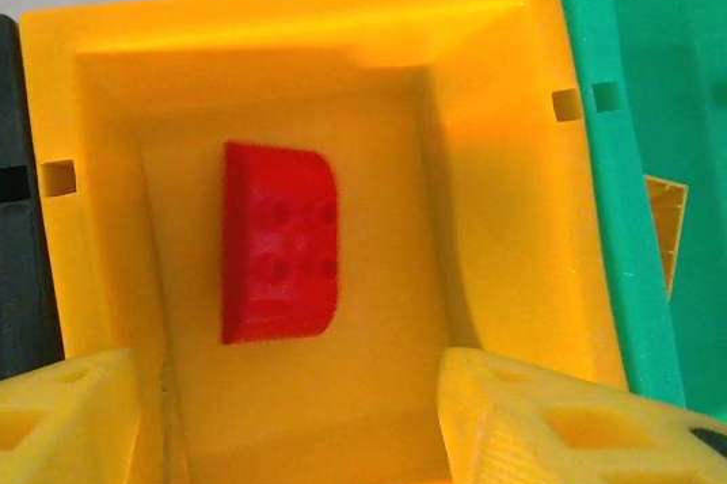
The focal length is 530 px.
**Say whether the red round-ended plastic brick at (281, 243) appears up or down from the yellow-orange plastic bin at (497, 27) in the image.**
down

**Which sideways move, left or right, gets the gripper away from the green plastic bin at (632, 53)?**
left

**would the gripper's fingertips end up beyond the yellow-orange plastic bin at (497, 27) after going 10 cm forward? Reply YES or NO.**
YES

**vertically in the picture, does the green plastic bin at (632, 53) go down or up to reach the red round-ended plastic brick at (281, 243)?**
down

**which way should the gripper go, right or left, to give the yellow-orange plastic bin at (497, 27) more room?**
left

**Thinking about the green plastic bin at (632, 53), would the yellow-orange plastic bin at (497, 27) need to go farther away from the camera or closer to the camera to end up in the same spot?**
farther

